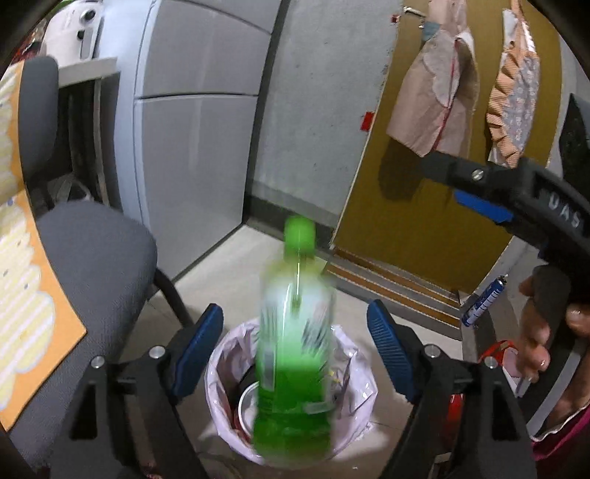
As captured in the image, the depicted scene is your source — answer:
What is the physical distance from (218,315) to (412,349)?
0.303 feet

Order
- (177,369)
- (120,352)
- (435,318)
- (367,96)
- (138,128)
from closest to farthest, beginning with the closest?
(177,369) < (120,352) < (138,128) < (367,96) < (435,318)

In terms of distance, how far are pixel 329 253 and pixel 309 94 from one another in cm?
70.5

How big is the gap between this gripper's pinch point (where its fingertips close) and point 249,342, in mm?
303

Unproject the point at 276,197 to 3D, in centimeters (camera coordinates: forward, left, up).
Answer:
(103.0, 8.1, 23.4)

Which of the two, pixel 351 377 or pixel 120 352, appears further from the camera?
pixel 351 377

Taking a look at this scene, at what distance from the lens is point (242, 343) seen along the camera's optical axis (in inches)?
14.63

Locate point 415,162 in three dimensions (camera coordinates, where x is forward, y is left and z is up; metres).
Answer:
(0.645, -0.404, 0.287)

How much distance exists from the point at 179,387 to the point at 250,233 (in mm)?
1018

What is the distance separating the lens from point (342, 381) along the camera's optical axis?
37.5 centimetres

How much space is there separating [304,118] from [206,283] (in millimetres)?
735

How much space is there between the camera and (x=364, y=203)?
0.797m

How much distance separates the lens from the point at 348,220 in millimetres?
859

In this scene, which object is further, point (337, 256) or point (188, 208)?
point (337, 256)

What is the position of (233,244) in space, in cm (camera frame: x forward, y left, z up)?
(97.6, 26.5, 1.7)

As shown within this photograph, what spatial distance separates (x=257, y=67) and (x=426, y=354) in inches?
35.20

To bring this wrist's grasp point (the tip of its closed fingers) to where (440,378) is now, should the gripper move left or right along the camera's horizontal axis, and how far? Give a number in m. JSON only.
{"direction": "right", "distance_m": 0.052}

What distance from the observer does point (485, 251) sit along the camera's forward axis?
0.701m

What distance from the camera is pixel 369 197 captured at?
2.545 ft

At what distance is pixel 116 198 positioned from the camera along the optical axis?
548 millimetres

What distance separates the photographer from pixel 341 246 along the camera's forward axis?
94.4 cm

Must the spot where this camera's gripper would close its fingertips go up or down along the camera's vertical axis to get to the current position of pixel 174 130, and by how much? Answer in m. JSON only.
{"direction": "up", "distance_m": 0.336}

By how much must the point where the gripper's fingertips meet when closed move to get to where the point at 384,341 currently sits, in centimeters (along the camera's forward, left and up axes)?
(-3.4, -4.3, -1.0)

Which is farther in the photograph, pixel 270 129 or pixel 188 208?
pixel 270 129

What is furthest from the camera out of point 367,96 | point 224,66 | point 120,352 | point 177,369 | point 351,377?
point 367,96

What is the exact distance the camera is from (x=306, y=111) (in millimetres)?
771

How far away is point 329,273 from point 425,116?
0.700 metres
